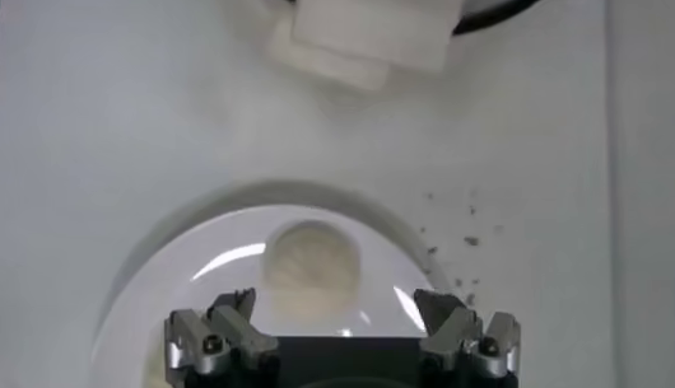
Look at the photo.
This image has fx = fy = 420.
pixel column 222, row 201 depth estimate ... 0.357 meters.
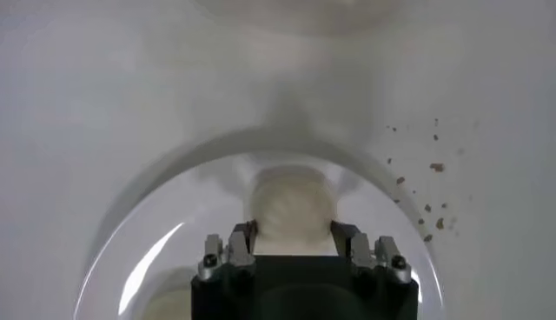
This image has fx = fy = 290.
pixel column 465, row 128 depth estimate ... 0.289 meters.
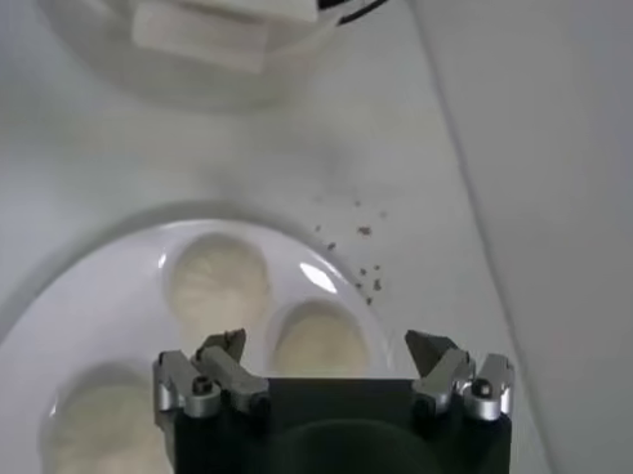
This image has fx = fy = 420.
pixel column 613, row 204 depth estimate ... 0.378 meters.
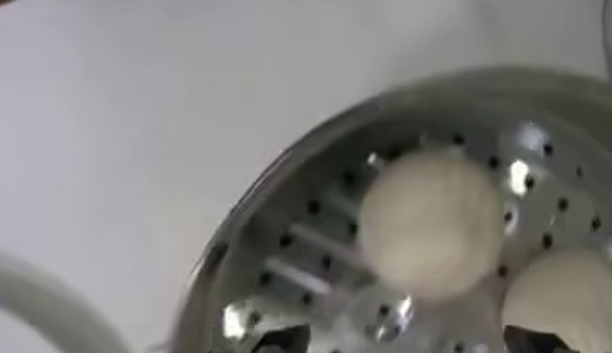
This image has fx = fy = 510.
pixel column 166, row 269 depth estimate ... 0.423 meters.
